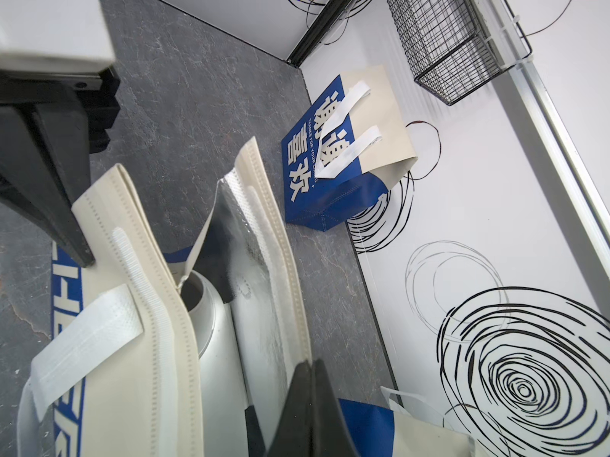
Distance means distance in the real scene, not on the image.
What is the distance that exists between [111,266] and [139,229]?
36 mm

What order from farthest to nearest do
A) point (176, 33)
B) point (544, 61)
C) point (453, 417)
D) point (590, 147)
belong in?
point (453, 417)
point (176, 33)
point (544, 61)
point (590, 147)

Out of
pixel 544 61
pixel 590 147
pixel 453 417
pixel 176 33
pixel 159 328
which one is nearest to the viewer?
pixel 159 328

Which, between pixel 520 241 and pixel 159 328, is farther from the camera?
pixel 520 241

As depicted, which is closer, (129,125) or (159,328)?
(159,328)

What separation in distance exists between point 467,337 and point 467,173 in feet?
1.029

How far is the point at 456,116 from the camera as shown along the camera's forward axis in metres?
0.512

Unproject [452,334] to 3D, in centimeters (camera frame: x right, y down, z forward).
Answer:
(31.6, 21.1, 54.1)

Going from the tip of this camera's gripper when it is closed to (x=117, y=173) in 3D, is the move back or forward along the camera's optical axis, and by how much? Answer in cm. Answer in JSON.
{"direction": "forward", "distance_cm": 2.4}

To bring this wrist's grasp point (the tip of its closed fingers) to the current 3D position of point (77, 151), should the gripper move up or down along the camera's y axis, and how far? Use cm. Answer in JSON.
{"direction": "up", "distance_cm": 8.9}

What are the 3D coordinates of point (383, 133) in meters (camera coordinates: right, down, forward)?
(0.124, -0.139, 0.400)

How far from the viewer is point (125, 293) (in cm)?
12.5

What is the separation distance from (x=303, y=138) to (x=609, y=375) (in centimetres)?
61.9

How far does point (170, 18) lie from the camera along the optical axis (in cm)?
50.0

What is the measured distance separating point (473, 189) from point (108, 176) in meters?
0.571

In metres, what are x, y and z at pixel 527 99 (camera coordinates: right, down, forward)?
(0.354, -0.192, 0.398)

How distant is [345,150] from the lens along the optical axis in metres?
0.418

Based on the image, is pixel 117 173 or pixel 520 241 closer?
pixel 117 173

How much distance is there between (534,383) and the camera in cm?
44.9

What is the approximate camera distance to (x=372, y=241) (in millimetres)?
665

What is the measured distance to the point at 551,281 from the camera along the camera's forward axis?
424 millimetres

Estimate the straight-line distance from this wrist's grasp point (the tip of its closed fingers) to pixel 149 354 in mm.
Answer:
76

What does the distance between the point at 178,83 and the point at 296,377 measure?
1.739 feet

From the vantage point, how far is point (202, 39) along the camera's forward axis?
0.538 metres

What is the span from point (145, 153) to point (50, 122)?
29.0cm

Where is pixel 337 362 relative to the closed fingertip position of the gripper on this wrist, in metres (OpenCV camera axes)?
(0.063, 0.198, 0.411)

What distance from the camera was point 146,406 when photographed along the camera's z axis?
112 millimetres
